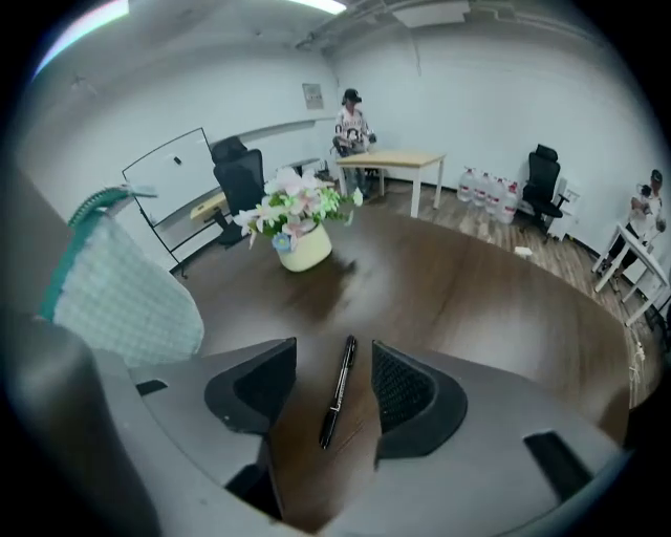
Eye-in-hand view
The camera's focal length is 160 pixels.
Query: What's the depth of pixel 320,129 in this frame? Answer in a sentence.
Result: Relative to the camera, pixel 320,129 sits at a depth of 264.6 cm.
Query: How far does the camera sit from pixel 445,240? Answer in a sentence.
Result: The distance from the camera to pixel 445,240 is 34.6 cm.
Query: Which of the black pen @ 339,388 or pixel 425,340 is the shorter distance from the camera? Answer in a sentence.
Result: Of the black pen @ 339,388 and pixel 425,340, nearest the camera position is the black pen @ 339,388.
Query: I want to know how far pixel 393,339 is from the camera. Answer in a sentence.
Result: Pixel 393,339 lies at roughly 21.5 cm from the camera.
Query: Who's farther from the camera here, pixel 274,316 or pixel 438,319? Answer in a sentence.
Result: Between pixel 274,316 and pixel 438,319, the one lying at greater depth is pixel 274,316.
